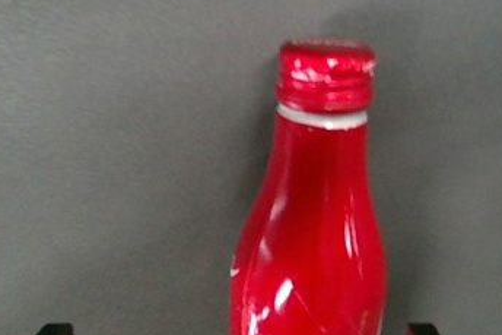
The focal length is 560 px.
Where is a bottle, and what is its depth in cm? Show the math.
Location: (310, 268)
Endpoints: (232, 263), (384, 268)
Size in the image = sqrt((384 - 232)**2 + (268 - 263)**2) = 152 px
Real size ~ 4.6 cm
Distance = focal length * real size / size in the image = 560 * 4.6 / 152 = 16.9 cm
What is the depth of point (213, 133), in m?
0.191
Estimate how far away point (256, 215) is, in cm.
17.1
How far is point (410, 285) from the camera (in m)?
0.210
